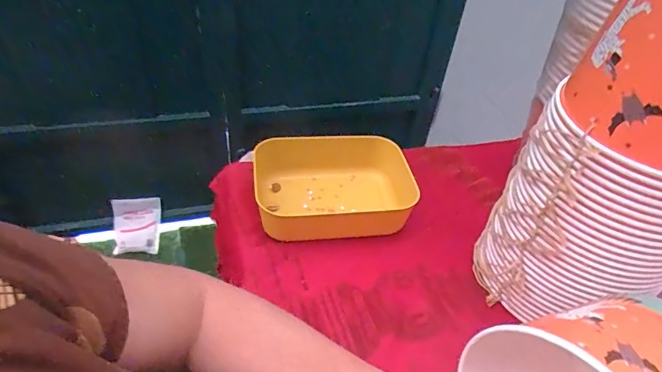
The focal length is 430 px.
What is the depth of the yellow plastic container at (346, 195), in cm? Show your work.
Opposite edges: (254, 196), (418, 185)
Physical span ≈ 20.4 cm
Apparent span = sqrt((418 - 254)^2 + (196 - 185)^2) = 164 px
Distance = focal length * physical span / apparent span = 430 * 20.4 / 164 = 53.5 cm
